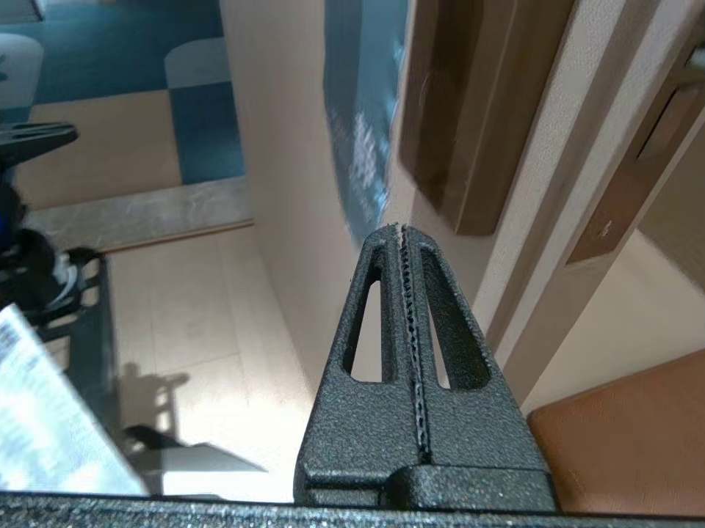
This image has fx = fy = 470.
I want to know how far the sign at pixel column 363, row 124 is from the camera. 7.0 inches
Camera distance of the point at column 42, row 99? 75.5 inches
In this image, is the point at column 471, row 193 over 4 inches away from the camera? (Y/N) Y
Looking at this photo, what's the depth of the point at column 106, row 170? 63.7 inches
i need the depth for the point at column 477, row 142 7.7 inches
